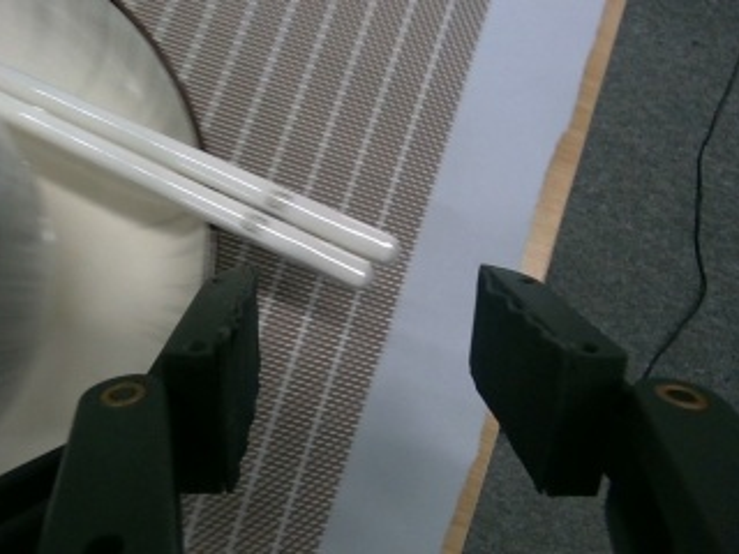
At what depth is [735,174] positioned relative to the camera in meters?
0.92

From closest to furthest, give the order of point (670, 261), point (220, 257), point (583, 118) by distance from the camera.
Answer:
point (220, 257) → point (583, 118) → point (670, 261)

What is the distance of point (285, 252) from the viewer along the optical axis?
0.387 feet

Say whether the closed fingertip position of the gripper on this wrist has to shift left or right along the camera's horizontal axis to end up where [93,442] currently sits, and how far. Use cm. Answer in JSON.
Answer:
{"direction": "left", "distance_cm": 3.0}

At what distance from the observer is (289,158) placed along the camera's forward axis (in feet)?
0.53

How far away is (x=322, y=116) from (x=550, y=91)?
0.256 ft

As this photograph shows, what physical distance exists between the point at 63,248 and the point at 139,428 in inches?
4.20

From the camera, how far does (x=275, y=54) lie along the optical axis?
16.3 centimetres

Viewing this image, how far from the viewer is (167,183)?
4.72 inches

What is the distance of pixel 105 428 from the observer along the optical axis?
0.06m

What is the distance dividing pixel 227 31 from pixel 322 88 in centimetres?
3.7

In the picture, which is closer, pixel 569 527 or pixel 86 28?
pixel 86 28

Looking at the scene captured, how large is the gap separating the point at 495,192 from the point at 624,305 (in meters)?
0.79

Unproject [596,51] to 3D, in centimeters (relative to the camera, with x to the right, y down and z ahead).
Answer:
(7.9, -7.9, 18.2)

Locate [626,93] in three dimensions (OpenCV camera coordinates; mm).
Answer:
(439, -316, 902)

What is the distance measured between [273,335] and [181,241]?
0.132 ft

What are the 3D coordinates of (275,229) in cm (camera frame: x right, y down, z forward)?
(-2.2, -1.1, 11.7)

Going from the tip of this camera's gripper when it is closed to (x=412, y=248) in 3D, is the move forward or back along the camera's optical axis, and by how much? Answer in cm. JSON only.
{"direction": "forward", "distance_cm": 5.0}

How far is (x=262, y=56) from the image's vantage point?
16.2 cm

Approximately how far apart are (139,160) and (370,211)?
7.1 centimetres

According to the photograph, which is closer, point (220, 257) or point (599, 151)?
point (220, 257)

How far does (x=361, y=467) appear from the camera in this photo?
6.02 inches

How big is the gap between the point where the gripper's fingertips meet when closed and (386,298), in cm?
4.7

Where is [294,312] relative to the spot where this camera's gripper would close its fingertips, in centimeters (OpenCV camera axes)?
(-2.2, 0.5, 4.2)

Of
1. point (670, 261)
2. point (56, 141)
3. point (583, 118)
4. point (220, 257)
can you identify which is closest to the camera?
point (56, 141)

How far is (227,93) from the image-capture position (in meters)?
0.16

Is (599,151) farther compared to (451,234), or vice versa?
(599,151)
